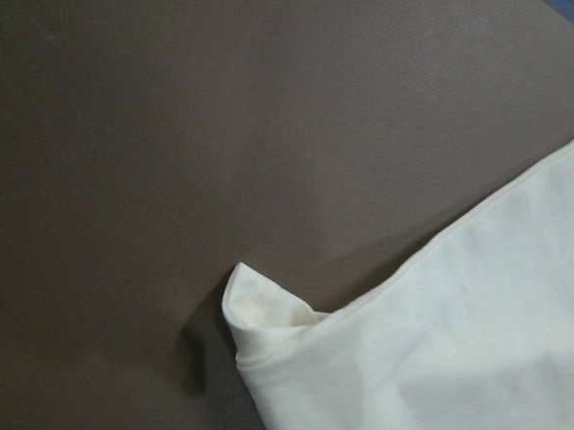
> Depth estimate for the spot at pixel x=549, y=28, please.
8.7 inches.
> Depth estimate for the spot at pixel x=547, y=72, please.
8.7 inches.
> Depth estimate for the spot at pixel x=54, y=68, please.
6.7 inches.
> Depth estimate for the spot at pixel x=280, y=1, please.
7.5 inches.
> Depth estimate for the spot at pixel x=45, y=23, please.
6.6 inches.
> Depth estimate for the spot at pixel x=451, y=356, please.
7.8 inches.
